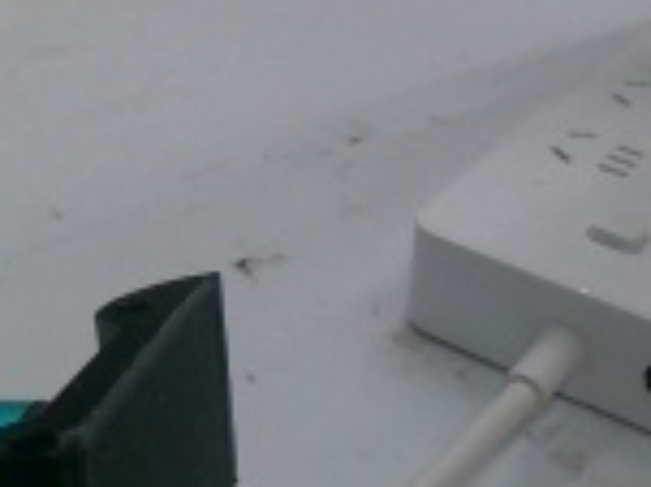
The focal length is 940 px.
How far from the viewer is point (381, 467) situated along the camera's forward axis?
0.19m

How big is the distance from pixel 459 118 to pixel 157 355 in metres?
0.25

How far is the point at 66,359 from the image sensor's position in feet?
0.73

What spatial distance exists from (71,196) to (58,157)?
24mm

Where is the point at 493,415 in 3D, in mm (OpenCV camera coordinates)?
(34, 34, 183)

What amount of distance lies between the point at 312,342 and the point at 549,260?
0.06m

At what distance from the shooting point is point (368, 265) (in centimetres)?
25.3

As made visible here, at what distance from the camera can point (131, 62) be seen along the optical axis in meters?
0.36

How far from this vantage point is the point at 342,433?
0.657ft

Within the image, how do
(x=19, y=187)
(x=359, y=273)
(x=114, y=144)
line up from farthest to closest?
(x=114, y=144), (x=19, y=187), (x=359, y=273)

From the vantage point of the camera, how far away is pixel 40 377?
21.6 centimetres

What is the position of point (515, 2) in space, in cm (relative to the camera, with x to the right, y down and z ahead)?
(8.5, -10.7, 41.9)

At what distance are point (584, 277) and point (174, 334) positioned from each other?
0.12 meters

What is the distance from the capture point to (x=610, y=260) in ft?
0.66

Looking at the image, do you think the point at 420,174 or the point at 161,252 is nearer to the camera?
the point at 161,252

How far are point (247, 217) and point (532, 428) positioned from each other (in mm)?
108

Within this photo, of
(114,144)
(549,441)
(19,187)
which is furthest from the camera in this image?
(114,144)

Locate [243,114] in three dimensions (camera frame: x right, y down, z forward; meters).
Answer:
(-0.026, -0.043, 0.325)

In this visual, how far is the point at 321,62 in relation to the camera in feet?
1.18

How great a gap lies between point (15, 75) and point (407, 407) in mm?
208

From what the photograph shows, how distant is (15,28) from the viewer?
1.243ft

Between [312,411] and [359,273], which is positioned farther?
[359,273]
